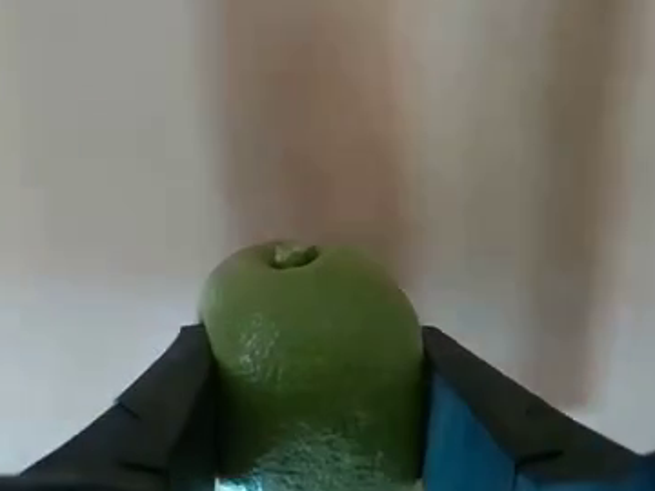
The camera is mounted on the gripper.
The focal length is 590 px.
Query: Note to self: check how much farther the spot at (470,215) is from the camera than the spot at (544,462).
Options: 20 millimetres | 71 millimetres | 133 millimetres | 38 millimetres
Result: 71 millimetres
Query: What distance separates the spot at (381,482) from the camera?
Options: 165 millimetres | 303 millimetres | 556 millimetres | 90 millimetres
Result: 90 millimetres
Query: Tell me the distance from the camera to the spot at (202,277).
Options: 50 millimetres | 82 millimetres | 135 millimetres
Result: 135 millimetres
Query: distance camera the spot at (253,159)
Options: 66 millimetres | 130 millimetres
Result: 130 millimetres
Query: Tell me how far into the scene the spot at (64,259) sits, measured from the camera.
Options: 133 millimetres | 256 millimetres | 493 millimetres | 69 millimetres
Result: 133 millimetres
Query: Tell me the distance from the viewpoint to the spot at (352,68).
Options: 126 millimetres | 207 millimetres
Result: 126 millimetres
